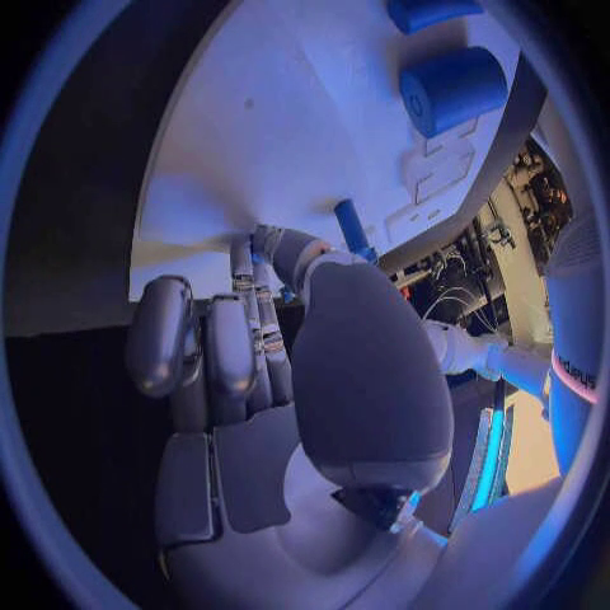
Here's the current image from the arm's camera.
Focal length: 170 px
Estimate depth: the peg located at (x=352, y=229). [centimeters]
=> 11.8
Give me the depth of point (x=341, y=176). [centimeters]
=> 11.5
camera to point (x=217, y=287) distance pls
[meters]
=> 0.198
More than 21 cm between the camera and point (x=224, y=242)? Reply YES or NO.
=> NO.
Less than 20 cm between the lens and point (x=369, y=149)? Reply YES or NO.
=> YES.
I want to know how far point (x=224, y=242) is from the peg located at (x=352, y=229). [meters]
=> 0.105
